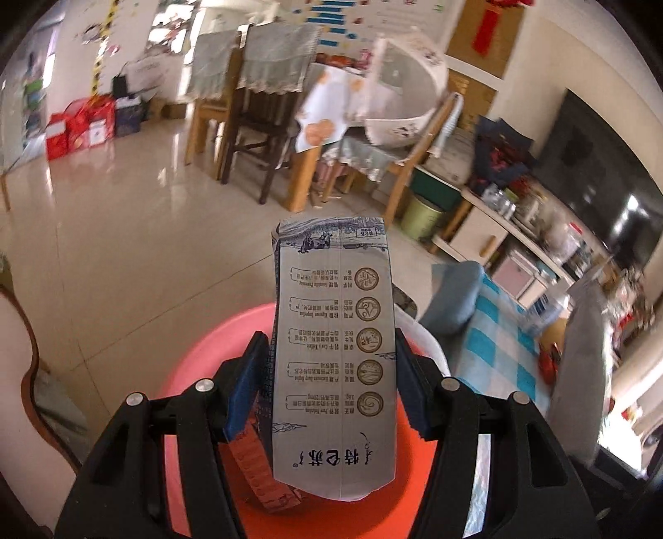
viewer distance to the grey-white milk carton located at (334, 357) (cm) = 10.5
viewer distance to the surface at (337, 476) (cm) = 8.2
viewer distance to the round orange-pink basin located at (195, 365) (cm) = 14.5
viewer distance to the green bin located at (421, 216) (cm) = 143.8
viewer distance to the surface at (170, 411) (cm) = 6.3
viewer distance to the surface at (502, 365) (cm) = 29.5
